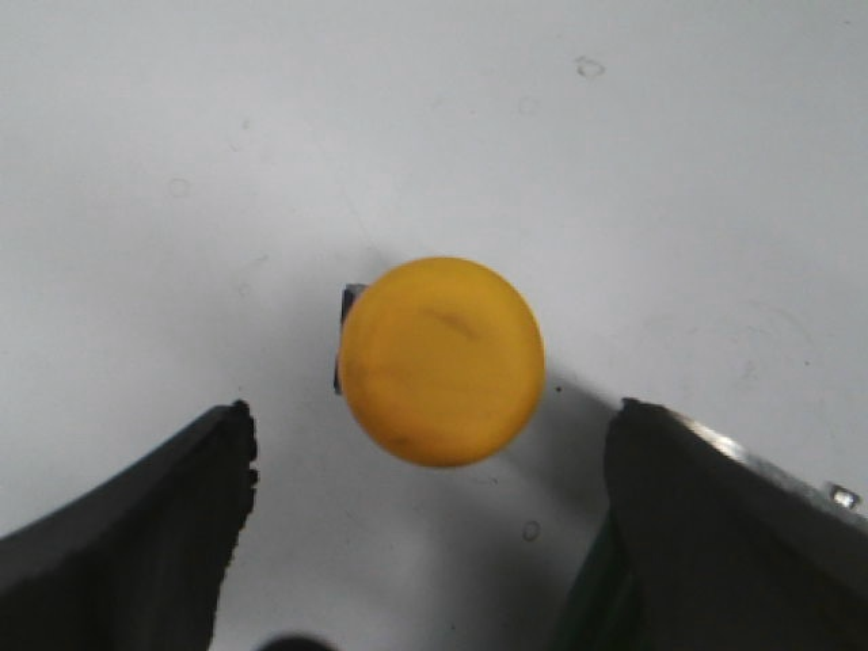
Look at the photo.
Looking at the yellow button, how wide is it?
1: 0.066 m
2: 0.012 m
3: 0.038 m
4: 0.021 m
3: 0.038 m
